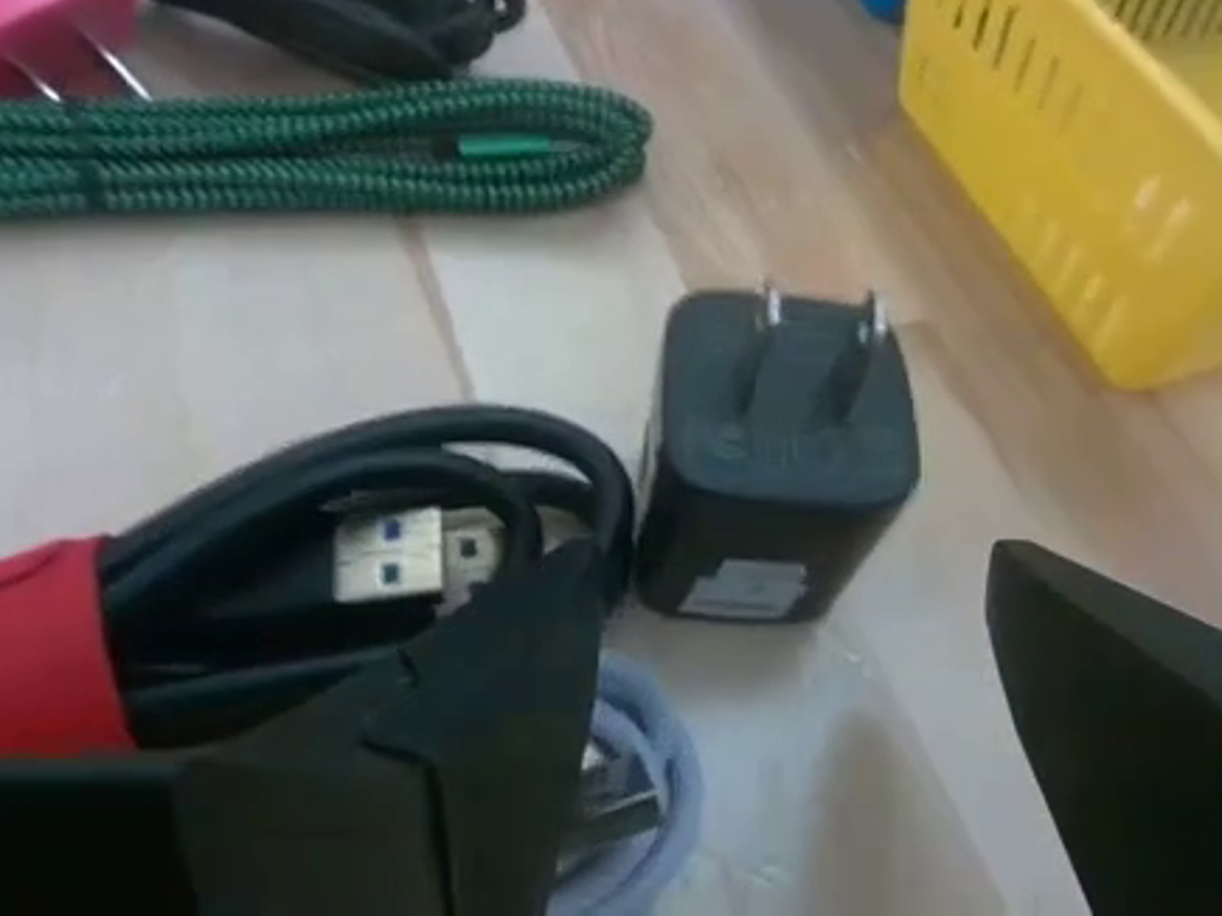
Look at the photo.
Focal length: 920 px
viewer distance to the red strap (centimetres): 9.8
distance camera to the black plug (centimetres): 11.3
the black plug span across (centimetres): 3.5
